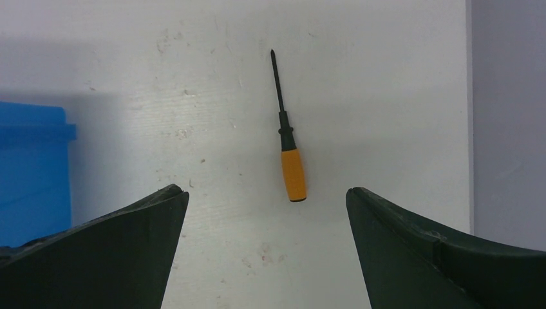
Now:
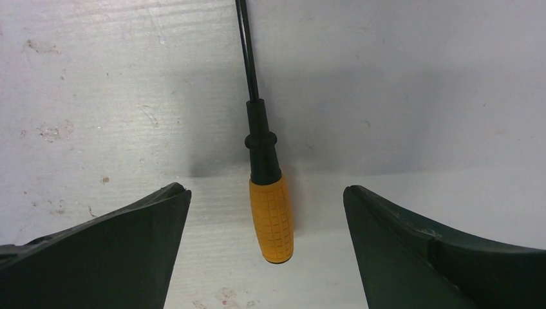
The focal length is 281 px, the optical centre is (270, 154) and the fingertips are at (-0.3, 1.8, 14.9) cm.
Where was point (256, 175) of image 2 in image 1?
[283, 146]
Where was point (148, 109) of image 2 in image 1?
[231, 119]
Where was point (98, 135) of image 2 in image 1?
[204, 134]
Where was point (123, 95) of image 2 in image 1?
[221, 113]
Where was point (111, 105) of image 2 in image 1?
[214, 118]
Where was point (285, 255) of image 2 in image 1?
[302, 195]
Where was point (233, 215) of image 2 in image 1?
[271, 182]
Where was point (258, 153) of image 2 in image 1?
[284, 135]
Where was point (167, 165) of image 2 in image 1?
[237, 151]
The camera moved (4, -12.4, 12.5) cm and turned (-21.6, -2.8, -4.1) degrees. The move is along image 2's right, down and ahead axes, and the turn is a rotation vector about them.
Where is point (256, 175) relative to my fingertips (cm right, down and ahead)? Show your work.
In image 1: (283, 146)
Lens distortion: small
With the camera's turn undone = (283, 146) rotated by (21.6, 2.8, 4.1) degrees = (303, 35)
Shift in y = 35 - 175 = -140 px
Pixels from centre = 35 - 154 = -119 px
Depth = (focal length × move down - pixels from centre × move ahead) / shift = (281 × (-12.4) - (-119) × 12.5) / (-140) = (-3484.4 - (-1487.5)) / (-140) = -1996.9 / (-140) = 14.3 cm
Right of the camera = (x - centre x) × depth / focal length = (256 - 270) × 14.3 / 281 = -0.7 cm
Down from the camera = (y - centre y) × depth / focal length = (175 - 154) × 14.3 / 281 = 1.1 cm
From the fingertips = (right, down, depth) - fingertips = (-0.7, 1.1, 14.3) - (-0.3, 1.8, 14.9) = (-0.4, -0.7, -0.6) cm
Between the fingers? maybe
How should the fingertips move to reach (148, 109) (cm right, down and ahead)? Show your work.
In image 1: (231, 119)
Lens distortion: small
With the camera's turn undone = (231, 119) rotated by (21.6, 2.8, 4.1) degrees = (248, -2)
Shift in y = -2 - 109 = -111 px
Pixels from centre = -2 - 154 = -156 px
Depth = (focal length × move down - pixels from centre × move ahead) / shift = (281 × (-12.4) - (-156) × 12.5) / (-111) = (-3484.4 - (-1950)) / (-111) = -1534.4 / (-111) = 13.8 cm
Right of the camera = (x - centre x) × depth / focal length = (148 - 270) × 13.8 / 281 = -6.0 cm
Down from the camera = (y - centre y) × depth / focal length = (109 - 154) × 13.8 / 281 = -2.2 cm
From the fingertips = (right, down, depth) - fingertips = (-6.0, -2.2, 13.8) - (-0.3, 1.8, 14.9) = (-5.7, -4.0, -1.1) cm
Between the fingers? no
